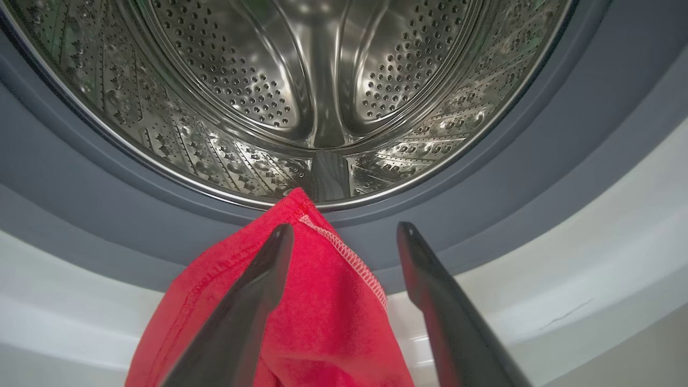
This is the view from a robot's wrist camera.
1. Judging by depth only, is the spot at pixel <553, 324> nearer to the viewer than the steel drum located at <322, 80>? Write 1 for yes and 0 for no.
1
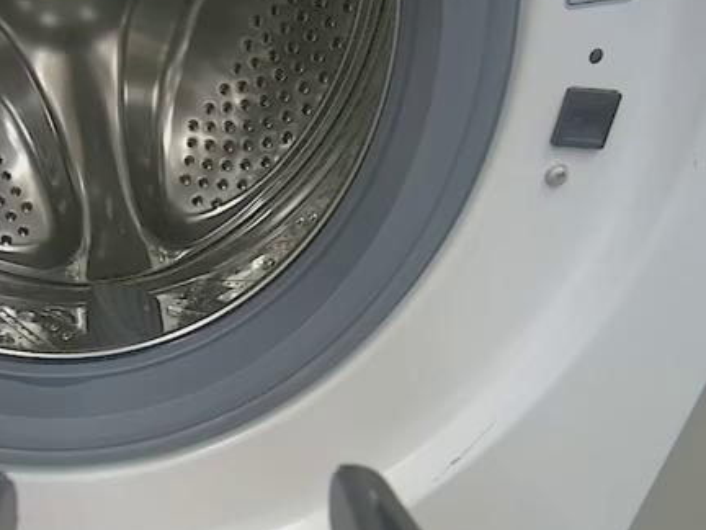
2. Judging by depth only, is the spot at pixel <231, 485> nearer to the viewer than the spot at pixel <584, 51>? Write 1 for yes and 0 for no.
0
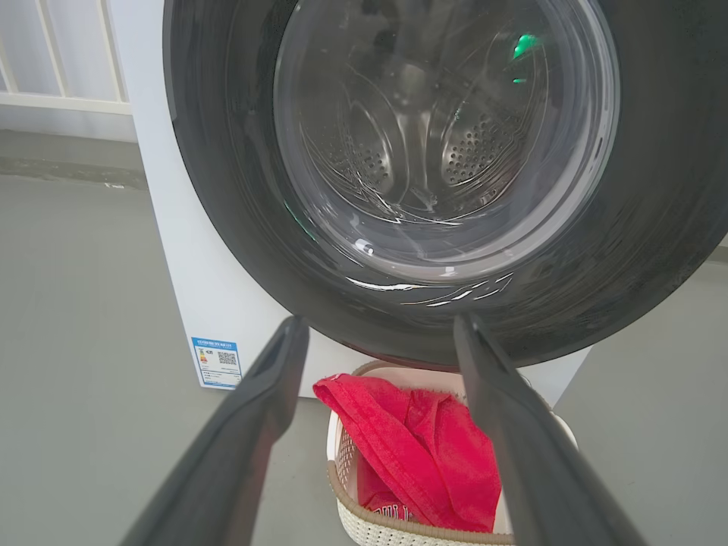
3. Judging by depth only, is the spot at pixel <619, 450> nearer to the viewer than the spot at pixel <106, 480>? Write 1 for yes and 0 for no.
0
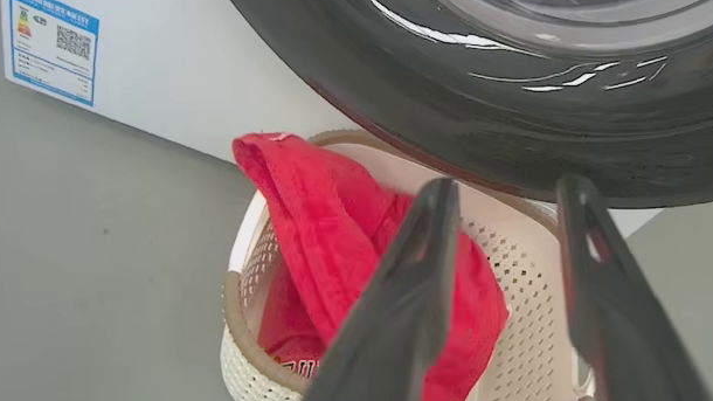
4. Judging by depth only, is the spot at pixel <490, 331> nearer to the viewer than the spot at pixel <685, 301>? Write 1 for yes and 0 for no.
1
